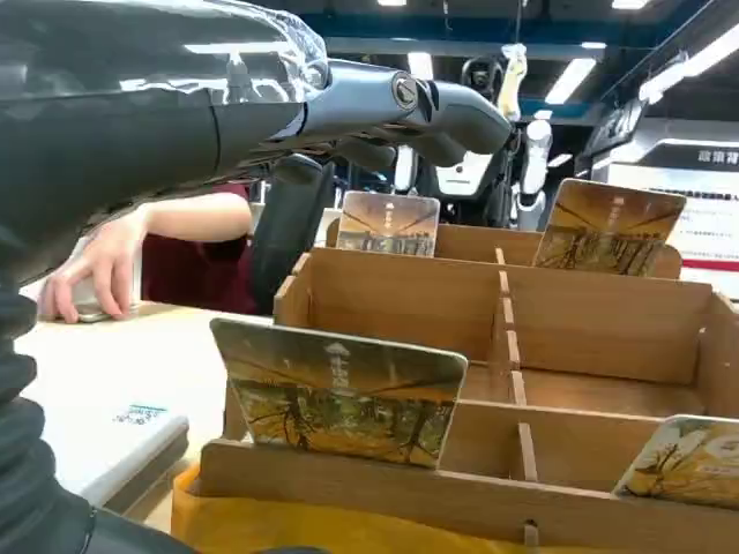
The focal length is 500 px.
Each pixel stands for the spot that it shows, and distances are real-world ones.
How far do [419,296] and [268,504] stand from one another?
0.455 feet

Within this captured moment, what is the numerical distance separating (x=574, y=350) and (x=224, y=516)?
0.599 ft

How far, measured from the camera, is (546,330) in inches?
9.73

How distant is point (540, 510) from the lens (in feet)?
0.417

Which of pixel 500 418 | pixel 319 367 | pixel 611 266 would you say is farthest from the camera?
pixel 611 266

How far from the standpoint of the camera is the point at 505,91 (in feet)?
6.920

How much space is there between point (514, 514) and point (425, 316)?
0.135 meters

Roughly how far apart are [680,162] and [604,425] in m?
5.406

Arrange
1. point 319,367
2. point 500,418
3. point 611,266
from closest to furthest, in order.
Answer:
point 319,367
point 500,418
point 611,266

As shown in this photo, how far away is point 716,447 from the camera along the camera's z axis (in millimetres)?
112

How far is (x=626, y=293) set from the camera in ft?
0.779

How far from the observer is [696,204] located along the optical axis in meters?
4.489

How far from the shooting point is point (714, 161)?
4.500m

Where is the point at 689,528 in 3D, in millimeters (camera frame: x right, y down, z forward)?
(81, 64, 122)

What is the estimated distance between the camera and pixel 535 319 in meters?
0.247

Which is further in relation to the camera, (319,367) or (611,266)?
(611,266)

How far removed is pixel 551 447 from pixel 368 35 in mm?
4165

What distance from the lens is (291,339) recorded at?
105mm

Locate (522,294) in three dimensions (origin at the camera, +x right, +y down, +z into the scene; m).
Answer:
(0.077, 0.009, 0.247)

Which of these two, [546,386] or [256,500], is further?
[546,386]

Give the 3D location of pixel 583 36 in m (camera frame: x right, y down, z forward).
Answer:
(1.709, -1.922, 3.895)

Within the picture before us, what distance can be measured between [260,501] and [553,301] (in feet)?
0.552

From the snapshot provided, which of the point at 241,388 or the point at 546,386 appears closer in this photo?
the point at 241,388
